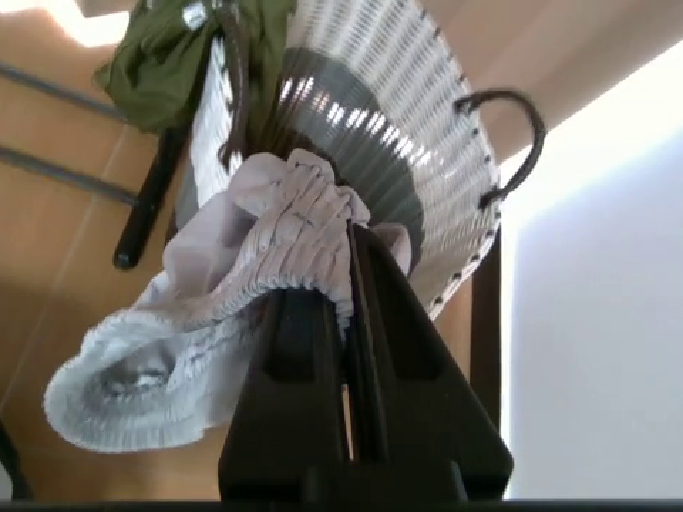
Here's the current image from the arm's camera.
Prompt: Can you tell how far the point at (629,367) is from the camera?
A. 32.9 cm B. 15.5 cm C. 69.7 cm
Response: C

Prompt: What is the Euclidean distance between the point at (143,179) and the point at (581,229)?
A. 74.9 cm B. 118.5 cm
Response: A

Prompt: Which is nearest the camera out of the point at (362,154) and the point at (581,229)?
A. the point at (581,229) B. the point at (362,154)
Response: B

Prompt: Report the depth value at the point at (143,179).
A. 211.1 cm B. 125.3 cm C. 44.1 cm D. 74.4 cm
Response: D

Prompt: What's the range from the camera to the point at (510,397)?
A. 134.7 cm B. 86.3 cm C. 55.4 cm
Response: B

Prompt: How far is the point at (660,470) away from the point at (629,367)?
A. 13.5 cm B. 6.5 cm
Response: A

